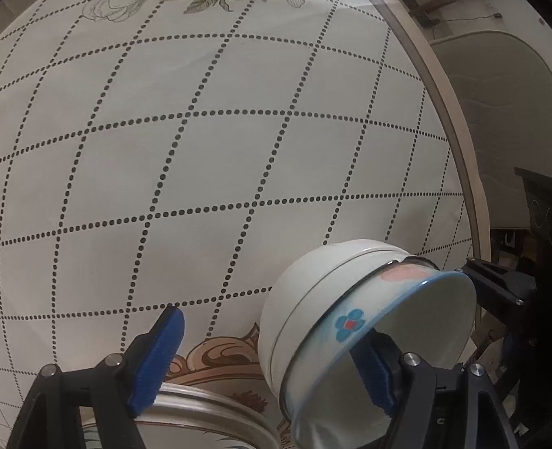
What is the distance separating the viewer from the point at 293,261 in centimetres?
16.7

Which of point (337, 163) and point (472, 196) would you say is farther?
point (472, 196)

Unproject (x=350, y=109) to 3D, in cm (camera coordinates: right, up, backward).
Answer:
(5.5, 8.5, -16.4)

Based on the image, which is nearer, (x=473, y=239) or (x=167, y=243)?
(x=167, y=243)

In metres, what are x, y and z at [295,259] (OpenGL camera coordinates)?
(0.013, -0.024, -0.167)

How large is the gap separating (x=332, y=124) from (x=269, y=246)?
9.4 centimetres

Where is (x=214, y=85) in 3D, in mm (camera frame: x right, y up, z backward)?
(-36, 84, -131)

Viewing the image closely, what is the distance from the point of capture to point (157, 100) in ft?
0.40

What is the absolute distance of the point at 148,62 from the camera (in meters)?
0.11

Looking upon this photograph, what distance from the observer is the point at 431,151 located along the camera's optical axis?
0.20 m

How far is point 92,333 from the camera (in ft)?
0.41

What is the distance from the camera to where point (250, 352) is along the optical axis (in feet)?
0.55

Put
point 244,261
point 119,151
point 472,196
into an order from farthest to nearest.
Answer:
point 472,196 > point 244,261 > point 119,151

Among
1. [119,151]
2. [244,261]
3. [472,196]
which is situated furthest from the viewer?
[472,196]

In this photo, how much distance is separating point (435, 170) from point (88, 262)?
0.30 m

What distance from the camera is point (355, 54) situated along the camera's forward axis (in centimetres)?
15.8

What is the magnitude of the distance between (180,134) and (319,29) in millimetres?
132

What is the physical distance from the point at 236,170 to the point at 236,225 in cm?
3.3

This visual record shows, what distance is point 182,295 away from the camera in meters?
0.14

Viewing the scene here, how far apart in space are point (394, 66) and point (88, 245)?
0.27m

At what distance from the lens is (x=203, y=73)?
0.418 feet

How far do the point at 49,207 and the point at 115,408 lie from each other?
0.13m

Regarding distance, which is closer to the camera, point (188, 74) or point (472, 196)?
point (188, 74)
